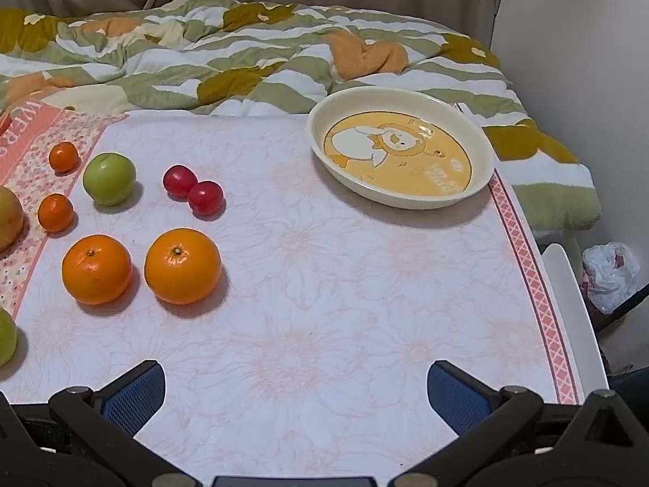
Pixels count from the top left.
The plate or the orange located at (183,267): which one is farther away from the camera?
the plate

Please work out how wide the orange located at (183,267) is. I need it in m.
~0.059 metres

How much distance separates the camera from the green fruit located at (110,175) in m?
~0.353 metres

